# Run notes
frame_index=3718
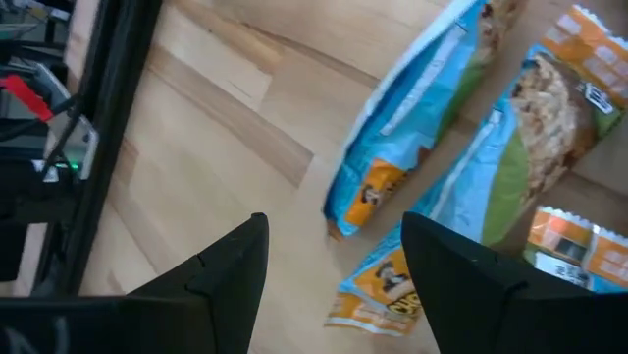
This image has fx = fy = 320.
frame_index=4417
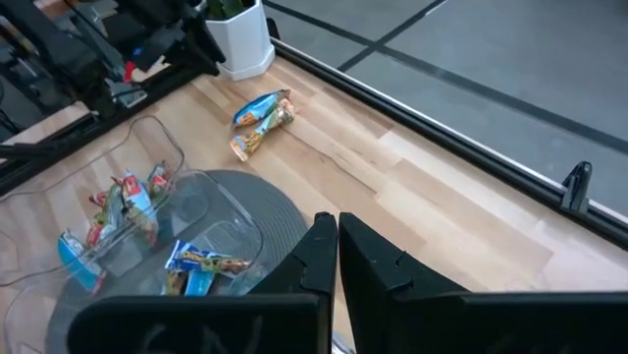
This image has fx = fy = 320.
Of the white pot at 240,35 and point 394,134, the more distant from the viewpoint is the white pot at 240,35.
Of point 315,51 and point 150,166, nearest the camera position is point 150,166.
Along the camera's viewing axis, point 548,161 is 1.380 m out.
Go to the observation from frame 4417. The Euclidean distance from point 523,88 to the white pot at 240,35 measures 1.652 m.
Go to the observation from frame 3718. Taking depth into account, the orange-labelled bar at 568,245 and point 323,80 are 0.128 m apart.
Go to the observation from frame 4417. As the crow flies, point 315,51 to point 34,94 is 2.021 m.
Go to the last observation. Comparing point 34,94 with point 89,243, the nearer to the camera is point 89,243.
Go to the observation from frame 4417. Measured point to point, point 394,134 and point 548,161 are 1.241 m apart.
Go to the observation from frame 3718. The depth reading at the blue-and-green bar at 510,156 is 0.097 m.
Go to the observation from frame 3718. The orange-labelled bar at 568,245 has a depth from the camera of 0.105 m.
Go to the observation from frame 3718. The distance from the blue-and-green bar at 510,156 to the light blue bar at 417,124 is 0.035 m.
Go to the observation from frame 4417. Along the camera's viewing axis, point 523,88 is 1.675 m out.
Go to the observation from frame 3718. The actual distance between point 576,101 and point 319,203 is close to 0.116 m.
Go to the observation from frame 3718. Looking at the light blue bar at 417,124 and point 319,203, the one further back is point 319,203.
